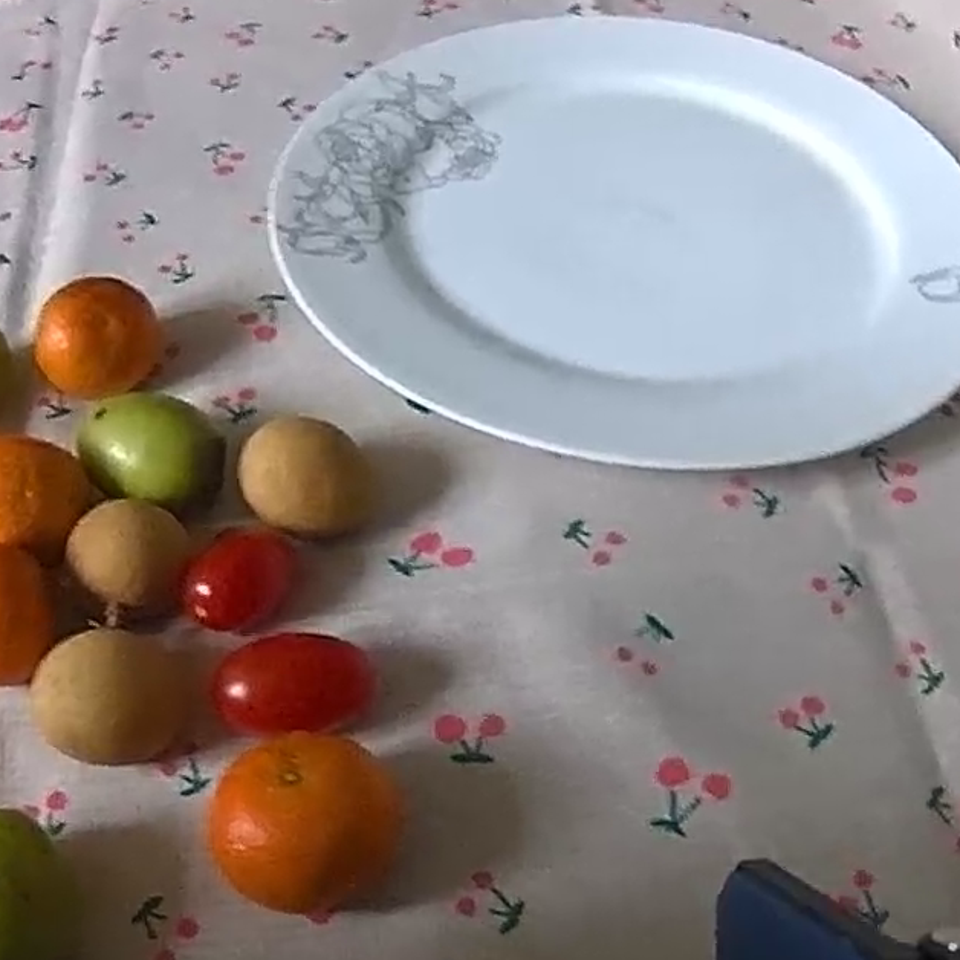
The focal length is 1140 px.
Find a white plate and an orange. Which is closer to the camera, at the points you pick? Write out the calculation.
White plate: at (658, 246), depth ≈ 29.7 cm
Orange: at (301, 826), depth ≈ 19.1 cm
Depths: 19.1 < 29.7
Closer: orange
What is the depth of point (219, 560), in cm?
23.4
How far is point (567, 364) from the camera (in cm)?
27.1
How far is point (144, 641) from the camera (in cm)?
22.3
